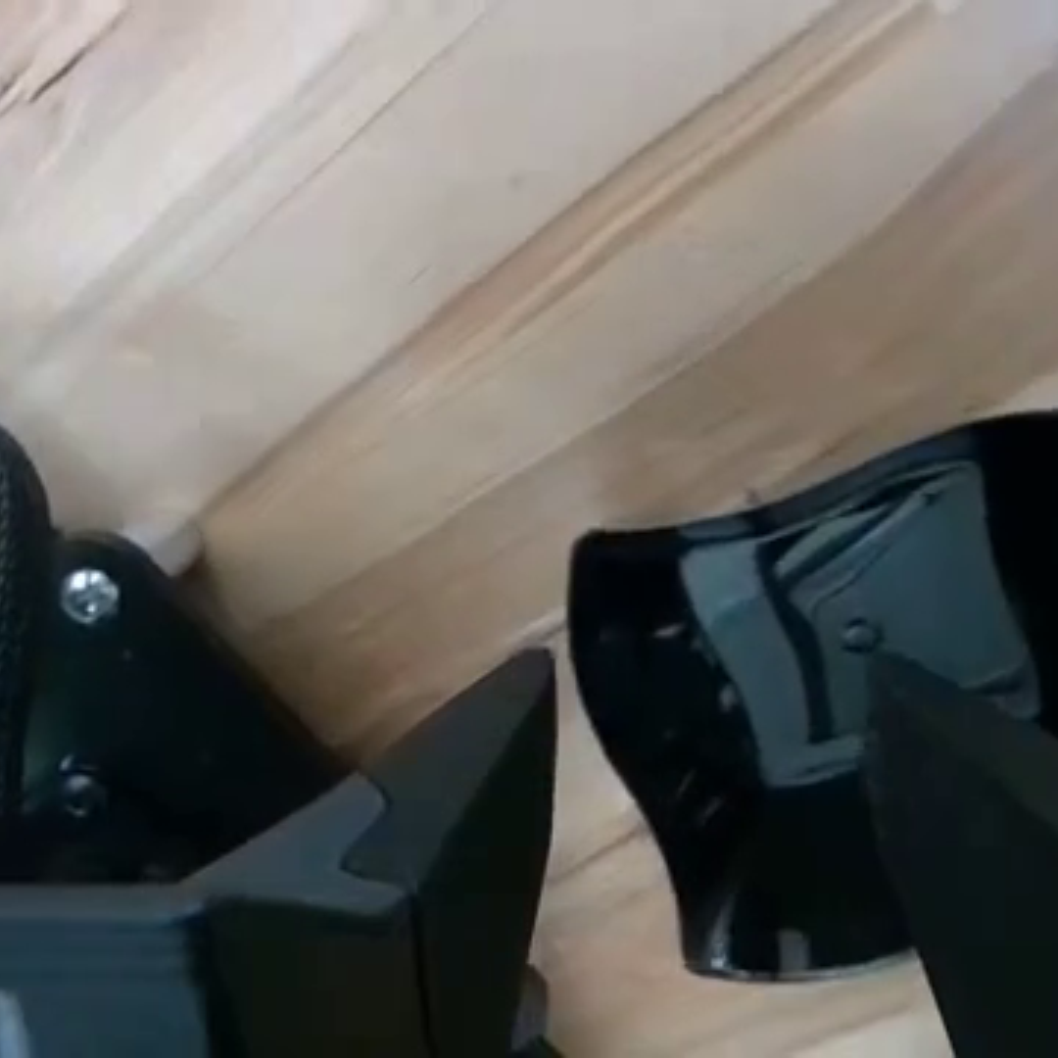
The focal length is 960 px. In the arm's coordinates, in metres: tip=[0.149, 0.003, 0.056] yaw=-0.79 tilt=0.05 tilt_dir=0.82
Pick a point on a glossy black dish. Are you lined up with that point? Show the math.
Glossy black dish: at (703, 627)
Spot straight below the gripper: (698, 563)
Error right in the picture: about 0.001 m
Error up in the picture: about -0.011 m
Picture right, in the arm's axes = (cos(yaw), sin(yaw)) = (cos(-0.79), sin(-0.79)) = (0.704, -0.710)
Picture up, in the arm's axes = (-sin(yaw), cos(yaw)) = (0.710, 0.704)
Move = error right * picture right + error up * picture up = 0.001 * (0.704, -0.710) + (-0.011) * (0.710, 0.704) = (-0.007, -0.008) m
Target = tip + move = (0.149, 0.003) + (-0.007, -0.008) = (0.142, -0.005) m
Distance to move = sqrt((-0.007)^2 + (-0.008)^2) = 0.011 m
Lined up (within 0.02 m)? 0.011 < 0.02, so yes
